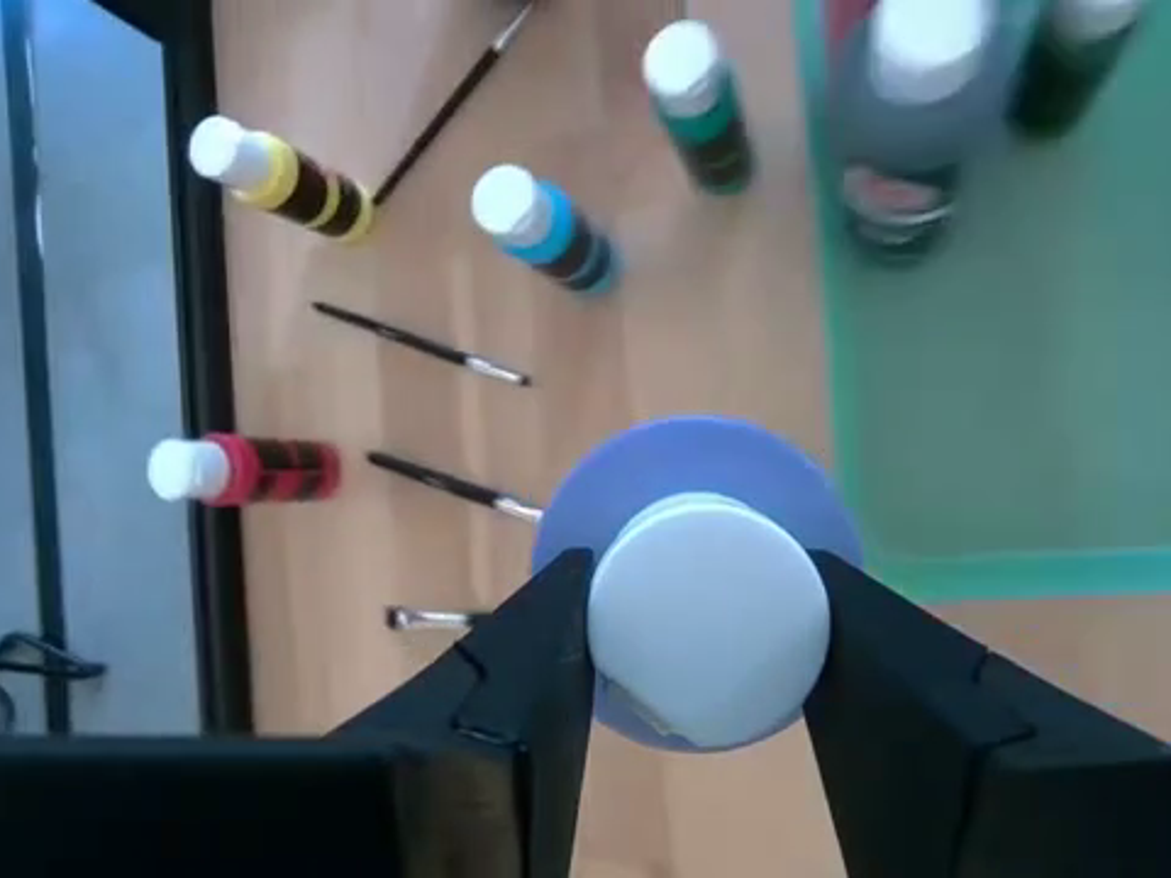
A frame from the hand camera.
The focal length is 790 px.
open gripper how much for the red bottle at (223, 471)?
[A] 5.3 cm
[B] 9.1 cm
[C] 1.8 cm
[D] 3.1 cm
Answer: [D] 3.1 cm
Tell me the distance from the viewpoint to the red bottle at (223, 471).
[A] 36.1 cm
[B] 9.5 cm
[C] 4.9 cm
[D] 18.6 cm
Answer: [A] 36.1 cm
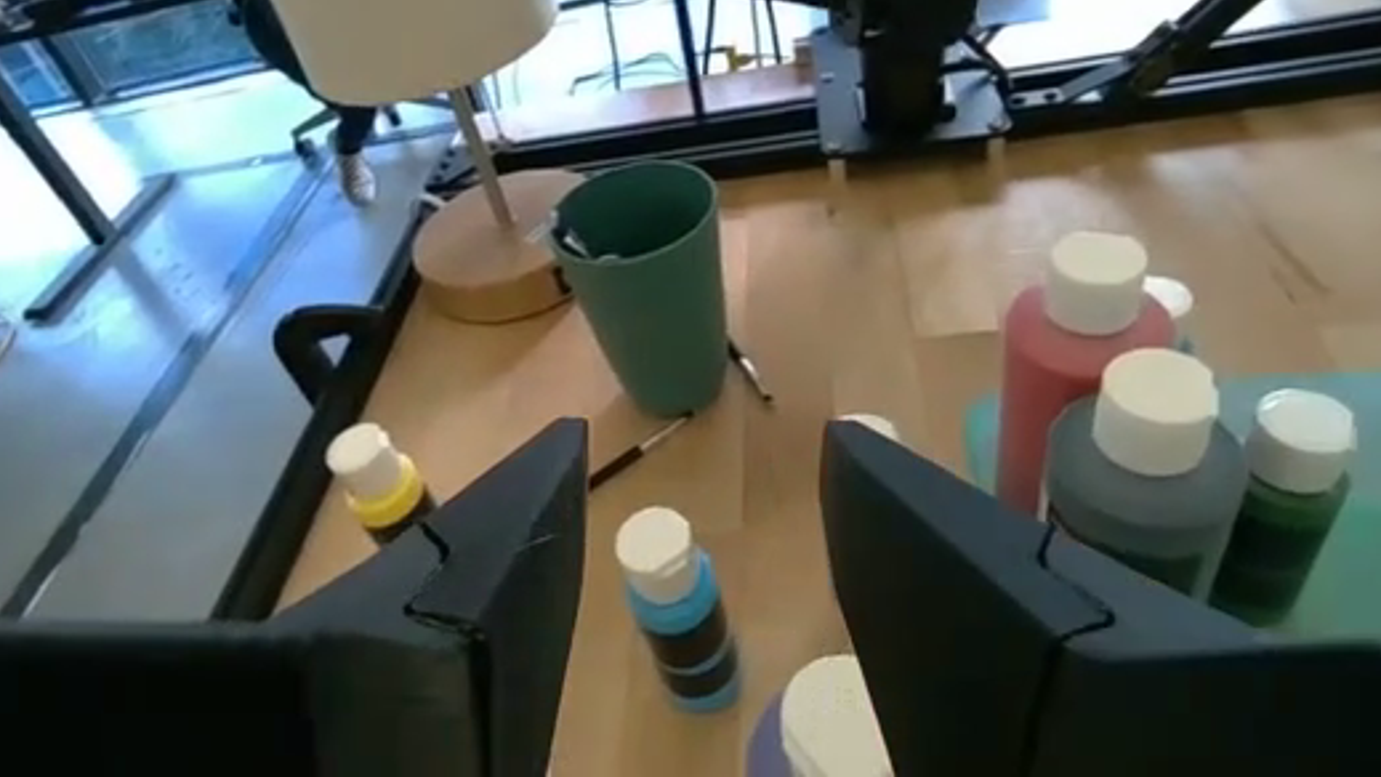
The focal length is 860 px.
open gripper how much for the cup at (634, 235)?
[A] 14.4 cm
[B] 7.4 cm
[C] 28.2 cm
Answer: [B] 7.4 cm
Tell me the distance from the viewpoint to the small dark green bottle at (1302, 440).
[A] 27.0 cm
[B] 38.0 cm
Answer: [A] 27.0 cm
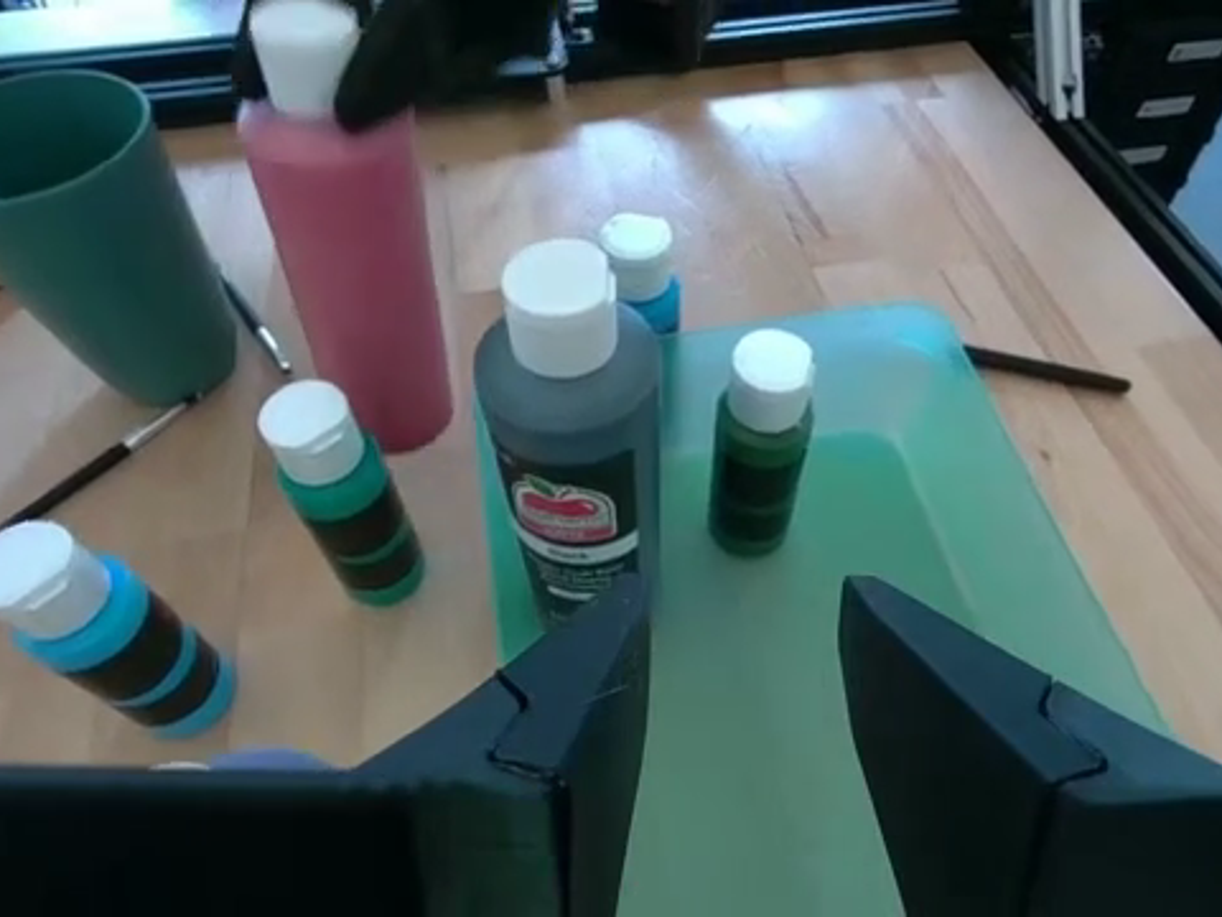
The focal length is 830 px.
open gripper how much for the white cap at (553, 278)?
[A] 0.5 cm
[B] 2.5 cm
[C] 1.1 cm
[D] 5.4 cm
Answer: [B] 2.5 cm
Tell me the distance from the viewpoint to the grey bottle at (566, 360).
[A] 30.9 cm
[B] 12.9 cm
[C] 8.3 cm
[D] 20.0 cm
Answer: [D] 20.0 cm
